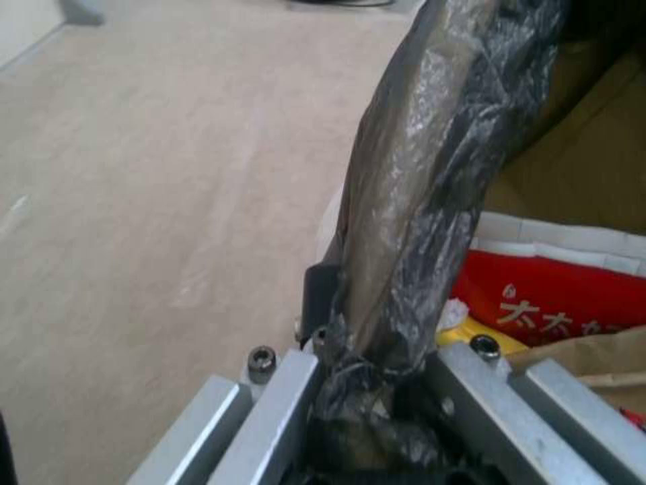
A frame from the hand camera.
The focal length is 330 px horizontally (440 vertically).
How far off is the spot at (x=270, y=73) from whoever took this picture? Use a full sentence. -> The spot at (x=270, y=73) lies at roughly 80.9 cm from the camera.
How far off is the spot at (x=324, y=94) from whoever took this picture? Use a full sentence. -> The spot at (x=324, y=94) lies at roughly 76.1 cm from the camera.
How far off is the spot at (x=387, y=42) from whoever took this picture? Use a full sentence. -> The spot at (x=387, y=42) lies at roughly 91.0 cm from the camera.
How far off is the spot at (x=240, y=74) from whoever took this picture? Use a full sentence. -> The spot at (x=240, y=74) lies at roughly 80.3 cm from the camera.
